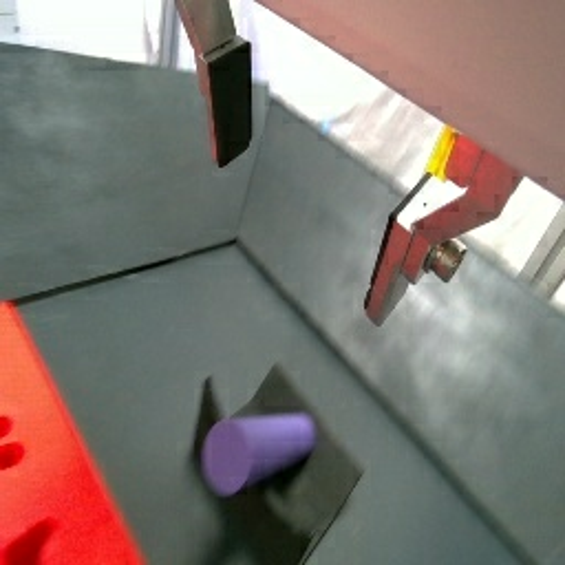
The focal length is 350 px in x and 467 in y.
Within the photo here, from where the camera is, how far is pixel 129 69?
458 mm

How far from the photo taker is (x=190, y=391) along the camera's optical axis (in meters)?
0.363

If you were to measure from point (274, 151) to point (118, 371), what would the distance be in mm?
380

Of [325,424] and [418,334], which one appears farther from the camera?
[418,334]

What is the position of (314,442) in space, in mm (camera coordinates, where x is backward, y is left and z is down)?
(-337, -38, 115)

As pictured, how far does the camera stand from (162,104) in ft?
1.600

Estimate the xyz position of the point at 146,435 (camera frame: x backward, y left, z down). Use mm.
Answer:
(-318, 119, 105)

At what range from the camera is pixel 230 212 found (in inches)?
22.16

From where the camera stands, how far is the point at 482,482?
380 millimetres

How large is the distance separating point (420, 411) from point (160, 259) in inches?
14.45

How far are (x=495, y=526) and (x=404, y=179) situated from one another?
0.404 meters

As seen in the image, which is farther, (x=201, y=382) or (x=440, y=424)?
(x=440, y=424)

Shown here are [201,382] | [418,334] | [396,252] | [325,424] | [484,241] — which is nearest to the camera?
[396,252]

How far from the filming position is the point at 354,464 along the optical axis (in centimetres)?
32.1

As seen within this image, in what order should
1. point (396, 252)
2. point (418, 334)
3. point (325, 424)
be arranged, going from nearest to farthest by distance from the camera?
point (396, 252)
point (325, 424)
point (418, 334)

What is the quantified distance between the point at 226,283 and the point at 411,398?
27.2cm

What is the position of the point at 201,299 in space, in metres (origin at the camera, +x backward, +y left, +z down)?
(-0.462, 0.099, 0.014)

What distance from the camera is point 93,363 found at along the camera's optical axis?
1.145 feet

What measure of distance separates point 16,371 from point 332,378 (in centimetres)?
32.8

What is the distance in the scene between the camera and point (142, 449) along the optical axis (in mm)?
308

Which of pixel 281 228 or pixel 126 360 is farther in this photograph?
pixel 281 228

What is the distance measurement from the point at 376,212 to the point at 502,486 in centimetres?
29.9

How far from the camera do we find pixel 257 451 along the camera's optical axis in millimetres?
212
